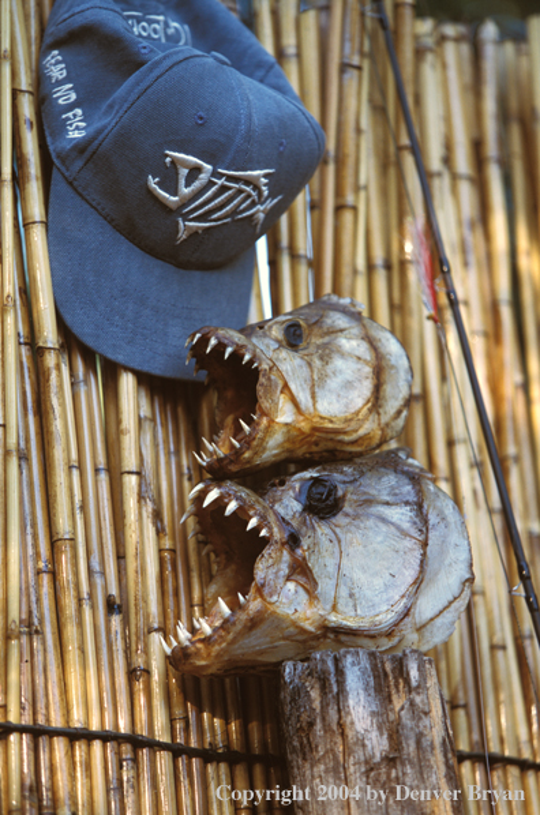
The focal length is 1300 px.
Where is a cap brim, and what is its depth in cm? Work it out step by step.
Pixel: (135, 289)
Edges: (51, 243), (239, 327)
Size in the image = √((239 - 51)² + (327 - 243)²) = 206 px
Actual size ≈ 17.1 cm
Depth = focal length · actual size / size in the image = 1300 · 17.1 / 206 = 107.9 cm
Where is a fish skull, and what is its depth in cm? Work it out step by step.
Pixel: (327, 564)
Edges: (167, 646), (464, 529)
Size in the image = √((464 - 167)² + (646 - 529)²) = 319 px
Actual size ≈ 24.7 cm
Depth = focal length · actual size / size in the image = 1300 · 24.7 / 319 = 100.7 cm
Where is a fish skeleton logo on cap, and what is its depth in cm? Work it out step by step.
Pixel: (217, 195)
Edges: (149, 188), (277, 201)
Size in the image = √((277 - 149)² + (201 - 188)²) = 129 px
Actual size ≈ 10.7 cm
Depth = focal length · actual size / size in the image = 1300 · 10.7 / 129 = 107.8 cm
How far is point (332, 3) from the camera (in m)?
1.323
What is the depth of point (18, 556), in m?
1.001
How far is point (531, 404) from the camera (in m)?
1.349
